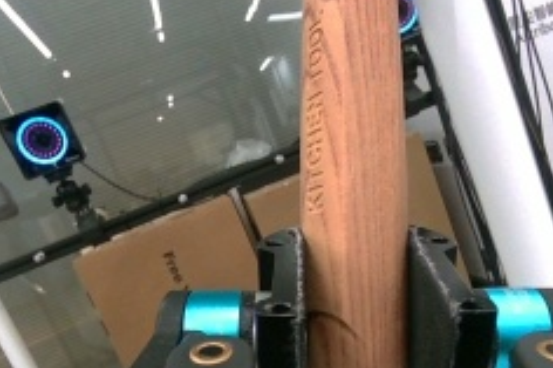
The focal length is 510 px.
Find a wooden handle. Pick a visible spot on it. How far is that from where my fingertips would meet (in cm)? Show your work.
Where the fingertips would meet: at (340, 281), depth ≈ 11.2 cm
Wooden handle: at (352, 165), depth ≈ 9.6 cm
Ahead = object depth - fingertip depth = 9.6 - 11.2 = -1.6 cm
Right of the fingertips ≈ 0.1 cm
Down from the fingertips ≈ -2.3 cm
Straight-line distance = √(ahead² + right² + down²) = √((-1.6)² + 0.1² + (-2.3)²) = 2.8 cm
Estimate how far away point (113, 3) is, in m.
2.674
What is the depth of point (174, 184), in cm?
285.2
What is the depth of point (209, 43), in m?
2.813
